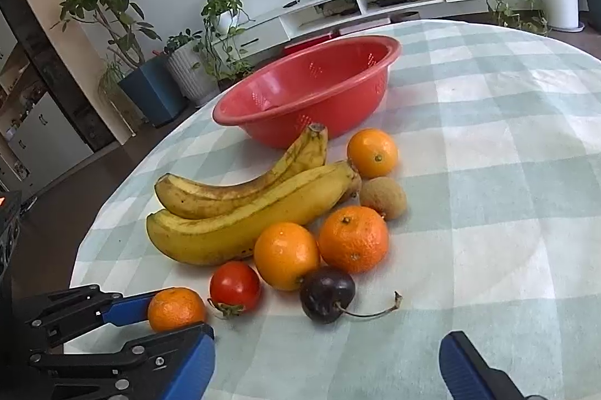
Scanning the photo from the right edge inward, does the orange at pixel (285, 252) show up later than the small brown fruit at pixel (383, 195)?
yes
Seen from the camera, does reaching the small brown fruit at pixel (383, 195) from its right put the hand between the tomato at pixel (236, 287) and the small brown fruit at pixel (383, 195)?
no
